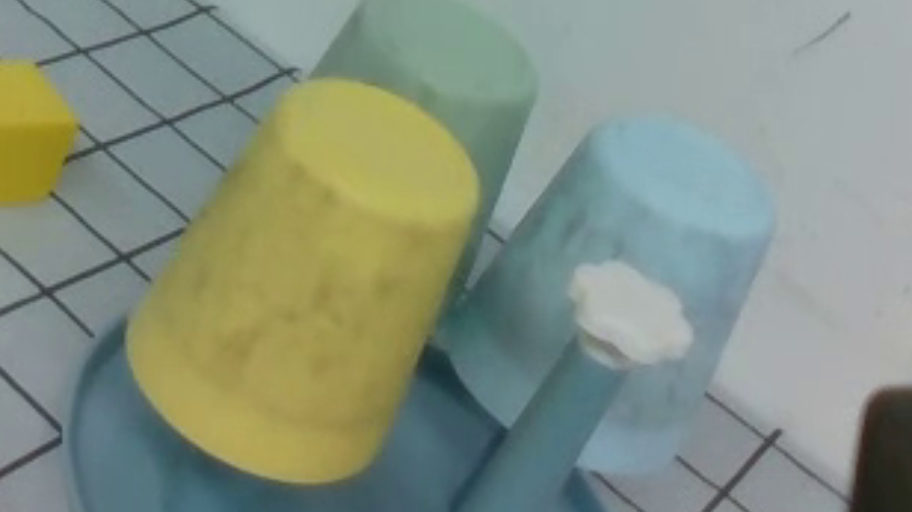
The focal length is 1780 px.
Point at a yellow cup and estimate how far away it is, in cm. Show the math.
Position in the image: (285, 324)
Opposite edges: (211, 451), (427, 115)
Size in pixels = sqrt((427 - 211)^2 + (451 - 115)^2) = 399 px
Physical size: about 8.6 cm
Depth = focal length * physical size / size in pixels = 1780 * 8.6 / 399 = 38.4 cm
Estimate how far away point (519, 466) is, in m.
0.394
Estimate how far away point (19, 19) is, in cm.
62.2
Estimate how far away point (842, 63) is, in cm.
56.1
